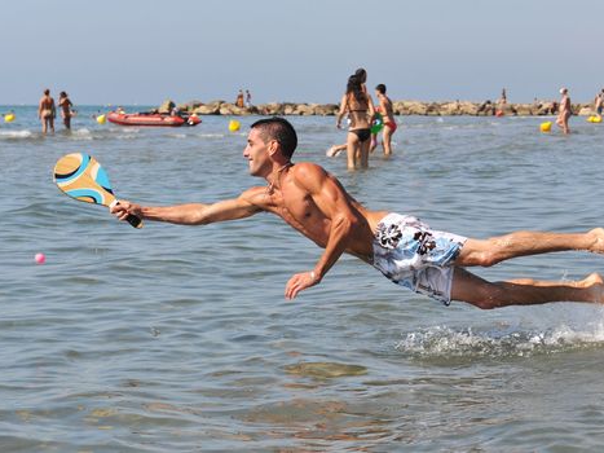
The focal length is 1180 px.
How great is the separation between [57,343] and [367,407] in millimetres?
2655

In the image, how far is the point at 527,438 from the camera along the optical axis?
5.59 m

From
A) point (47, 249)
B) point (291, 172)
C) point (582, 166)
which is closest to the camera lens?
point (291, 172)

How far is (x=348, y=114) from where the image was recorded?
21.7 metres

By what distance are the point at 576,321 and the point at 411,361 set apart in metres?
1.53

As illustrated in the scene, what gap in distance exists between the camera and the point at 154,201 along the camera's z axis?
1765 cm

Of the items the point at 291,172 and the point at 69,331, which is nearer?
the point at 291,172

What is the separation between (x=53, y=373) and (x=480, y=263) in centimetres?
269

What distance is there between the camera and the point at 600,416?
592 centimetres

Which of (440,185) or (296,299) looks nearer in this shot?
(296,299)

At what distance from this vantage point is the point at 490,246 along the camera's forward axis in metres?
7.29

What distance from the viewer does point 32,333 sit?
845 centimetres

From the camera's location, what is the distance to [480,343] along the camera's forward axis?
8082 millimetres

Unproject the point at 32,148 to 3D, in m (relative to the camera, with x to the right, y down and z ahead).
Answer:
(-7.36, -2.15, 32.93)

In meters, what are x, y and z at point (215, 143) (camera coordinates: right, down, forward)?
(-2.69, -2.60, 37.04)

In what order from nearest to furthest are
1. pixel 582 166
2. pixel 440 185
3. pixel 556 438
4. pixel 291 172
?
pixel 556 438 < pixel 291 172 < pixel 440 185 < pixel 582 166

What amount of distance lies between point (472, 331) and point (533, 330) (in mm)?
444

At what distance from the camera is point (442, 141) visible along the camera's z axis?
1411 inches

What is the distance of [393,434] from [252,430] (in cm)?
72

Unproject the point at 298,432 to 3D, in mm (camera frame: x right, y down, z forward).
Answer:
(-19, 1030, 5918)

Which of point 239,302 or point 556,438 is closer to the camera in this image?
point 556,438

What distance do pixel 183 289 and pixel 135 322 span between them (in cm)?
146

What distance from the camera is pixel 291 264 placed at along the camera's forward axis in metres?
11.6
